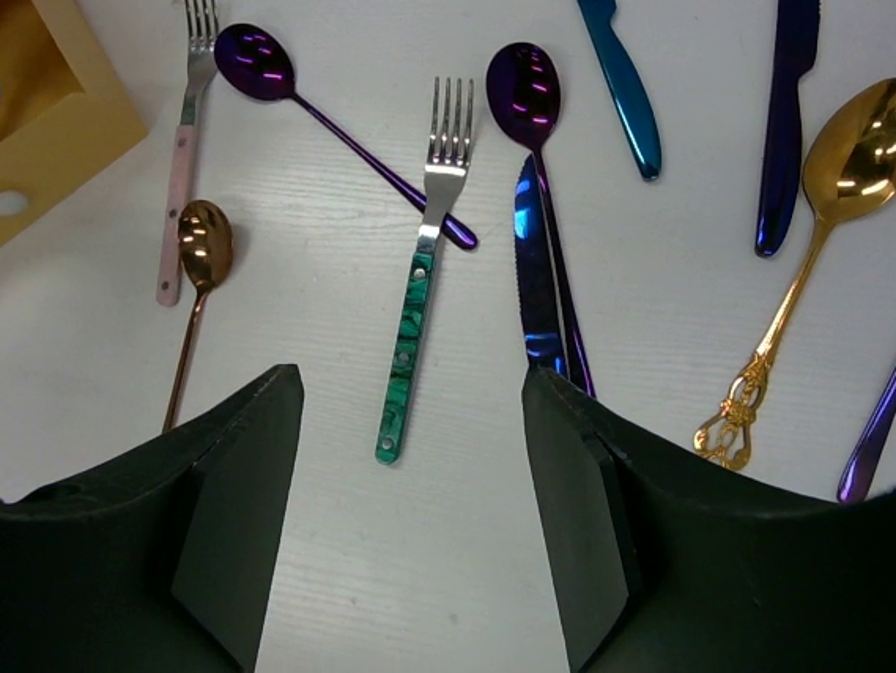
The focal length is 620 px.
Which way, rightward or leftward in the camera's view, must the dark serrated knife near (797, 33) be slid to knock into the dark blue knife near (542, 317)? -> leftward
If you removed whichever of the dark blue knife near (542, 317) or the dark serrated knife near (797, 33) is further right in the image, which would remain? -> the dark blue knife
